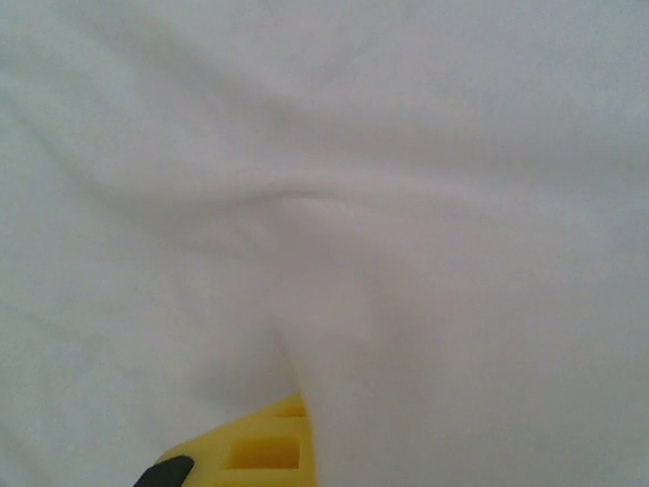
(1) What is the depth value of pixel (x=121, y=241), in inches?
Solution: 8.0
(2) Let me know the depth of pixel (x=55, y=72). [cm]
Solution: 22.0
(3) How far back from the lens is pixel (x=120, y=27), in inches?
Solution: 9.2
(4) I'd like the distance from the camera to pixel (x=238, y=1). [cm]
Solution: 25.4
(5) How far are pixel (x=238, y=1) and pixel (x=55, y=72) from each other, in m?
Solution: 0.106
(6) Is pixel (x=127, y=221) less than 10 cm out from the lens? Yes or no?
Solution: no
